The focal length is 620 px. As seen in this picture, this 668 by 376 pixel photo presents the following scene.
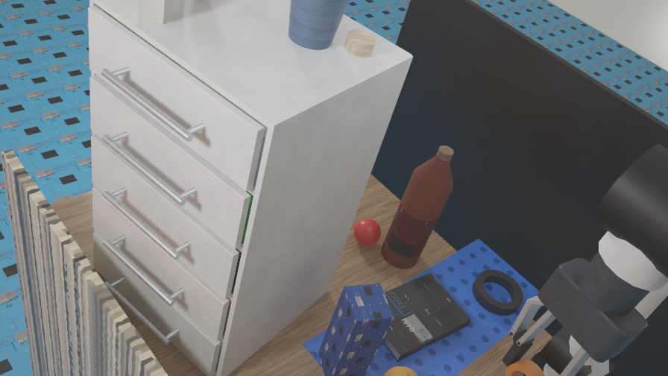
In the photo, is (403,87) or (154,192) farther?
(403,87)

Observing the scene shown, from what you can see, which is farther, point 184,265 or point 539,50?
point 539,50

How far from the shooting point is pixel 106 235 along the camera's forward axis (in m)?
1.096

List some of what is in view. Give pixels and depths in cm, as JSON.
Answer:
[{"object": "box", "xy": [355, 330], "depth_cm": 101.9}, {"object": "bottle", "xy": [419, 210], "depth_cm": 128.2}, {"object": "book", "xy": [421, 316], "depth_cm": 127.6}]

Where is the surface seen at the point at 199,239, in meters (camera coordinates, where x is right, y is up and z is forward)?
(-0.197, -0.076, 0.910)

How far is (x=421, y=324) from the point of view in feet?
4.138

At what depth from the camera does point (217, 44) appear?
82.8 centimetres

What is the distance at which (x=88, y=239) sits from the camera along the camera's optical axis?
125.1 centimetres

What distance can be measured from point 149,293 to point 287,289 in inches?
9.49

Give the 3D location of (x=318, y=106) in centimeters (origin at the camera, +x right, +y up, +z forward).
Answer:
(-1.9, 10.3, 78.4)

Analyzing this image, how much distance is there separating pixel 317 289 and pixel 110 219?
41.8 centimetres

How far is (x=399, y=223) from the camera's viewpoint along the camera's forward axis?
1.331m

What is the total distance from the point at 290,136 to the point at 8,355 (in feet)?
5.515

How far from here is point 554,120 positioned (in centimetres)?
150.1

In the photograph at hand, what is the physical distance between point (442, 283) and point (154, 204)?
705 mm

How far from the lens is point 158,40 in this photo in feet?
2.627

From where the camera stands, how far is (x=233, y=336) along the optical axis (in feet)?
3.332

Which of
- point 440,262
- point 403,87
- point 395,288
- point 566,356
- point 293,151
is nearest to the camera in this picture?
point 293,151
